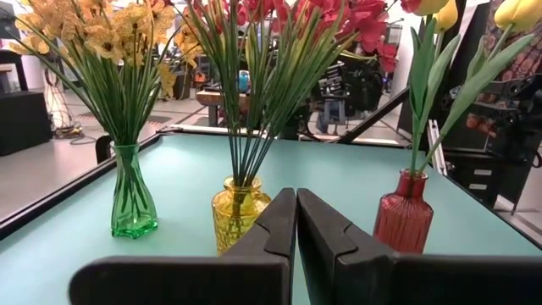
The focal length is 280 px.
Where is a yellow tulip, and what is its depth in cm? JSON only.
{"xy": [523, 13], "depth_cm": 24.7}
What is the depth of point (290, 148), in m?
0.742
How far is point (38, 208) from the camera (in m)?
0.399
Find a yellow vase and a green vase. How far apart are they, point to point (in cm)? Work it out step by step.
Yellow vase: pixel (240, 203), depth: about 30.8 cm
Green vase: pixel (134, 219), depth: about 37.0 cm
Difference across the image: about 15.5 cm
Depth difference = 37.0 - 30.8 = 6.2 cm
Total distance = sqrt(difference across the image^2 + depth difference^2) = sqrt(15.5^2 + 6.2^2) = 16.7 cm
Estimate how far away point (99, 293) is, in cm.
3.5
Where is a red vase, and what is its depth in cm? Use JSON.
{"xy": [405, 212], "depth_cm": 30.4}
